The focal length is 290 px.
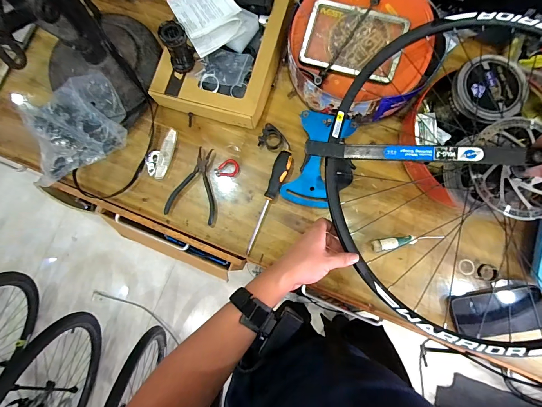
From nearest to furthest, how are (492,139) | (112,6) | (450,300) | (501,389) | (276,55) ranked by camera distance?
(492,139), (450,300), (276,55), (112,6), (501,389)

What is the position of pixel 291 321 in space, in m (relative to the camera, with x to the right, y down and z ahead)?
(0.028, 0.162, 0.397)

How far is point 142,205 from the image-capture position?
629 mm

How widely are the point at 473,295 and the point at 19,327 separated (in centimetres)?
165.5

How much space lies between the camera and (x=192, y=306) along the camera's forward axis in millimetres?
1383

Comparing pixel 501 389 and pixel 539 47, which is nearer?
pixel 539 47

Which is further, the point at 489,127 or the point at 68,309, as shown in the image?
the point at 68,309

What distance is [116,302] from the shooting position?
4.464ft

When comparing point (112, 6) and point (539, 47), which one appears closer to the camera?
point (539, 47)

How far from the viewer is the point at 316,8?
572 millimetres

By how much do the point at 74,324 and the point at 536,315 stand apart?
1.326 m

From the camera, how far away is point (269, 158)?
62.7cm

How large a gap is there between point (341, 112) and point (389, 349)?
57.6 centimetres

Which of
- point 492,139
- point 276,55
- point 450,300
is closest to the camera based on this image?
point 492,139

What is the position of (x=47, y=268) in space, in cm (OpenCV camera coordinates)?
(-105.8, 30.6, 136.1)

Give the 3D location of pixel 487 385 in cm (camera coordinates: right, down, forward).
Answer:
(95.2, 79.7, 126.5)

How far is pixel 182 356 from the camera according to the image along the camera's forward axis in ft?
1.078

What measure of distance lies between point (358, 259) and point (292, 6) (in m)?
0.551

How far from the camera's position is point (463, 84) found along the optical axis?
521 mm

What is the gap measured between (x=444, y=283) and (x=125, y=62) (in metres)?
0.803

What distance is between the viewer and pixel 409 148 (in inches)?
17.19

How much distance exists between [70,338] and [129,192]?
2.534 feet

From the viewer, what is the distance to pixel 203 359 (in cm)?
32.5
